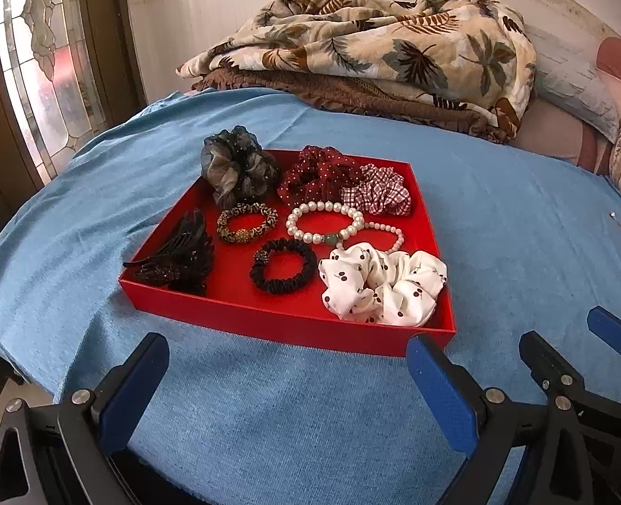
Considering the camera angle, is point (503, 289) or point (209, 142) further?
point (209, 142)

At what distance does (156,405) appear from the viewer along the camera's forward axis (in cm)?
14.5

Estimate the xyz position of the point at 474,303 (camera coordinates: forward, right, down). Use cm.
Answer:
(21.1, 14.2, 4.3)

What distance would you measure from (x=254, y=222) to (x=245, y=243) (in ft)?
0.10

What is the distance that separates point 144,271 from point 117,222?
5.95 inches

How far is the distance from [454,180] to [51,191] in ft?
2.20

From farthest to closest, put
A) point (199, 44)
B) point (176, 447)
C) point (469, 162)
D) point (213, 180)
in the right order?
point (199, 44) > point (469, 162) > point (213, 180) > point (176, 447)

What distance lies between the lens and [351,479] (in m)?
0.12

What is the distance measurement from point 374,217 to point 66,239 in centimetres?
37.0

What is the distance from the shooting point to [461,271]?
238 mm

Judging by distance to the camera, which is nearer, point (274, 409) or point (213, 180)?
point (274, 409)

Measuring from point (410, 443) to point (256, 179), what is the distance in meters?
0.27

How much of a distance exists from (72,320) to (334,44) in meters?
0.67

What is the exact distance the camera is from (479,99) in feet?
1.60

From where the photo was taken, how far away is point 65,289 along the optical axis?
203 millimetres

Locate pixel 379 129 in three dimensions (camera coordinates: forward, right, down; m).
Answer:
(0.492, 0.135, -0.233)

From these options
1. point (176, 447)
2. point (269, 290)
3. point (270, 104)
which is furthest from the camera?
point (270, 104)

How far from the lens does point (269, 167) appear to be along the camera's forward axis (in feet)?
0.94

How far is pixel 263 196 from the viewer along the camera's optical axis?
11.29 inches

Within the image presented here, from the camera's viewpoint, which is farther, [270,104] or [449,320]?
[270,104]

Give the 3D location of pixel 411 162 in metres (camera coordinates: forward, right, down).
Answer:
(0.396, 0.155, -0.136)

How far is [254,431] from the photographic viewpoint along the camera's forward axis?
0.14 metres

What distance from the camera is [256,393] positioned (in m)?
0.16
